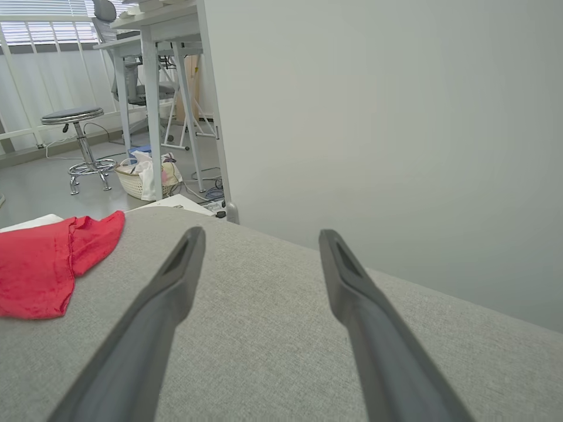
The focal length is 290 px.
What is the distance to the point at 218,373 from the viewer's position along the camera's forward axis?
0.737ft

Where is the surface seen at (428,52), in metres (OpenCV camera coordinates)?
(0.195, -0.212, 0.396)

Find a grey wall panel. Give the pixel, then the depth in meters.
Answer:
[406, 117], 0.449 meters

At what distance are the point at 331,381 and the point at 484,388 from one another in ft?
0.36

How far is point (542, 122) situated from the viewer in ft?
1.19

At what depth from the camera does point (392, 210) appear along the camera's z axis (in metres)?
0.53

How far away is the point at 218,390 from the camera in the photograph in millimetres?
213

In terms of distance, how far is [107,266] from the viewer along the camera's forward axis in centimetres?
35.9

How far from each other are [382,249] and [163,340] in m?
0.55

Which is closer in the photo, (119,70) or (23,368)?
(23,368)

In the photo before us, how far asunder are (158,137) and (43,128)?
2.06 metres

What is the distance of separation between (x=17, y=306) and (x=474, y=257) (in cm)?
62.4

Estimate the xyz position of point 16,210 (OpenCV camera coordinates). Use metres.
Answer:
(-1.443, -0.004, 1.401)

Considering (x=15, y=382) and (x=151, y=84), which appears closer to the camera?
(x=15, y=382)

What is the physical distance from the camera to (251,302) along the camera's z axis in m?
0.29

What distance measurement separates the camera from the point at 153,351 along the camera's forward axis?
6.4 centimetres

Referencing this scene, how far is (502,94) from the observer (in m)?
0.37

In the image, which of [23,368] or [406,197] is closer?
[23,368]

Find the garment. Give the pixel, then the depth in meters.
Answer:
(23, 270), 0.316 meters
